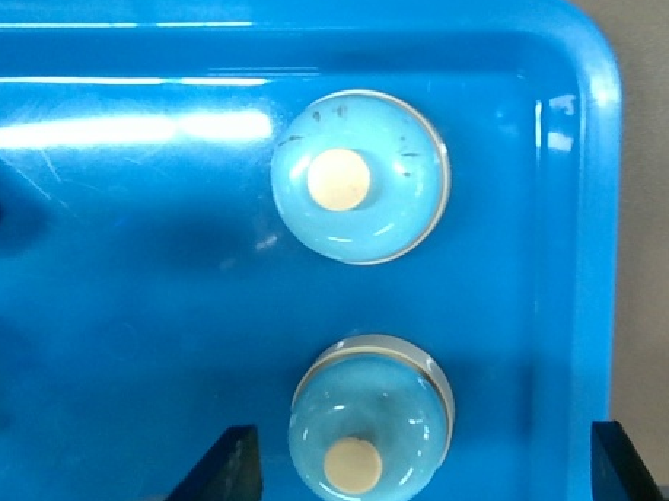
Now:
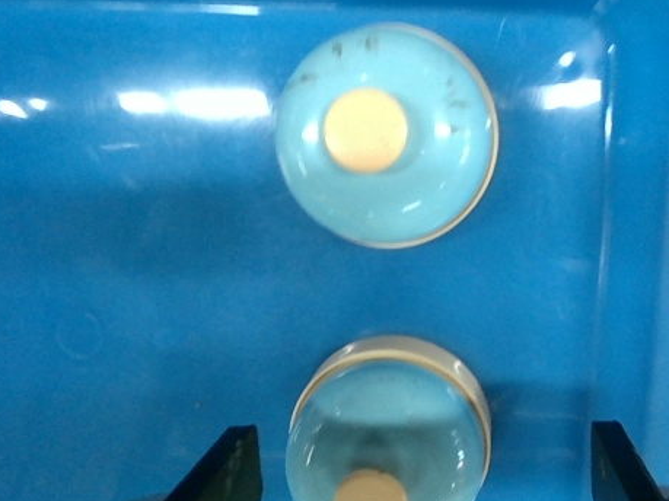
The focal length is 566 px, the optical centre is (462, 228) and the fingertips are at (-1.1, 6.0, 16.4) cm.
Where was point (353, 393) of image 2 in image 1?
[339, 381]
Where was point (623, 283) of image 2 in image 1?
[550, 282]
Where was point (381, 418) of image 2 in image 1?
[361, 400]
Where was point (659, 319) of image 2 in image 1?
[576, 309]
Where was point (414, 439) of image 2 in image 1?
[387, 415]
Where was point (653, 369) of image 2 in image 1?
[574, 347]
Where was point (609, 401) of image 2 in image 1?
[547, 375]
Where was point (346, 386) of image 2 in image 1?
[334, 376]
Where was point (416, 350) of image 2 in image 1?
[388, 345]
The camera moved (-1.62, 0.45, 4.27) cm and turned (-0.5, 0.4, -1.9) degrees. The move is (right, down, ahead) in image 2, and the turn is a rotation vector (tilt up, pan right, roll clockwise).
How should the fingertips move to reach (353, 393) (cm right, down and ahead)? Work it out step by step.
Match in image 1: (339, 381)
Lens distortion: small
Without the rotation = (339, 381) rotated by (0.5, -0.4, 1.9) degrees = (330, 372)
Parallax in x = 330 - 353 = -23 px
Pixels from centre = 330 - 462 = -132 px
Depth = (focal length * move right - pixels from centre * move ahead) / parallax = (566 * (-1.62) - (-132) * 4.27) / (-23) = (-916.92 - (-563.64)) / (-23) = -353.28 / (-23) = 15.4 cm
Right of the camera = (x - centre x) * depth / focal length = (353 - 462) * 15.4 / 566 = -3.0 cm
Down from the camera = (y - centre y) * depth / focal length = (393 - 228) * 15.4 / 566 = 4.5 cm
Offset = (right, down, depth) - fingertips = (-3.0, 4.5, 15.4) - (-1.1, 6.0, 16.4) = (-1.9, -1.5, -1.0) cm
Would the fingertips close on that exact spot? maybe
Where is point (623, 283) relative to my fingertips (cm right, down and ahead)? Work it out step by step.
Match in image 1: (550, 282)
Lens distortion: small
Without the rotation = (550, 282) rotated by (0.5, -0.4, 1.9) degrees = (544, 280)
Parallax in x = 544 - 623 = -79 px
Pixels from centre = 544 - 462 = 82 px
Depth = (focal length * move right - pixels from centre * move ahead) / parallax = (566 * (-1.62) - 82 * 4.27) / (-79) = (-916.92 - 350.14) / (-79) = -1267.06 / (-79) = 16.0 cm
Right of the camera = (x - centre x) * depth / focal length = (623 - 462) * 16.0 / 566 = 4.6 cm
Down from the camera = (y - centre y) * depth / focal length = (283 - 228) * 16.0 / 566 = 1.6 cm
Offset = (right, down, depth) - fingertips = (4.6, 1.6, 16.0) - (-1.1, 6.0, 16.4) = (5.7, -4.4, -0.4) cm
Would the fingertips close on that exact spot? no
